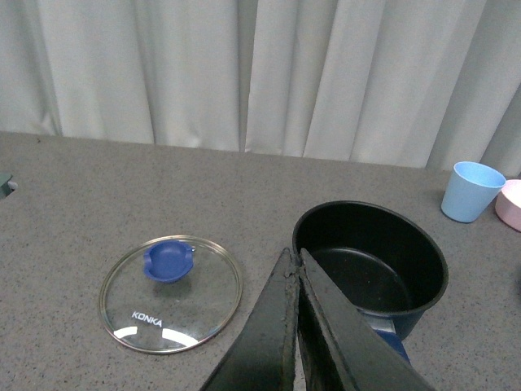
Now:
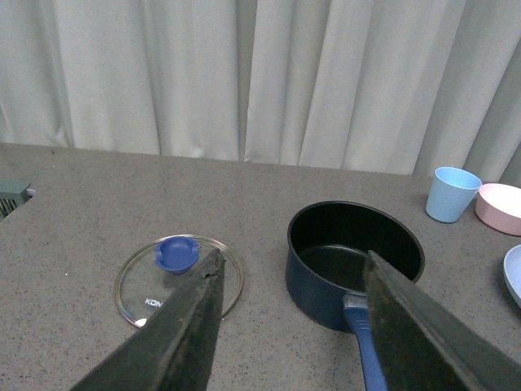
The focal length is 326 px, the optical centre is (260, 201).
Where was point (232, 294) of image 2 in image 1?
[230, 304]
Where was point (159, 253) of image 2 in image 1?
[148, 260]
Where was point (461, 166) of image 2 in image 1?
[480, 158]
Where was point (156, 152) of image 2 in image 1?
[150, 141]
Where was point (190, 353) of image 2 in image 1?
on the gripper
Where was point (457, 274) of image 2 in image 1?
[477, 282]
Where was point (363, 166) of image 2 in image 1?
[373, 158]
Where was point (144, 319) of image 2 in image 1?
[132, 335]
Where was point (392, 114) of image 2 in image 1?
[407, 102]
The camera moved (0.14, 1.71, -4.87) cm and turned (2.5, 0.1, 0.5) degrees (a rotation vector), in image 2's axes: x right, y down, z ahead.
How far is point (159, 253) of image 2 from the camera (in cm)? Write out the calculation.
In image 1: (148, 260)
Lens distortion: small
Corrected for the turn = (148, 260) rotated by (-2.5, -0.1, -0.5) degrees = (147, 276)
Shift in y = 276 - 253 = 23 px
Pixels from centre = 276 - 201 = 75 px
Depth = (focal length * move down - pixels from centre * move ahead) / shift = (326 * 1.71 - 75 * (-4.87)) / 23 = (557.46 - (-365.25)) / 23 = 922.71 / 23 = 40.1 cm
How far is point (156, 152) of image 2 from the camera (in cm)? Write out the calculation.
In image 1: (150, 141)
Lens distortion: small
Corrected for the turn = (150, 141) rotated by (-2.5, -0.1, -0.5) degrees = (150, 157)
Shift in x = 150 - 156 = -6 px, too small to triangulate
Estimated depth ~ 74.7 cm
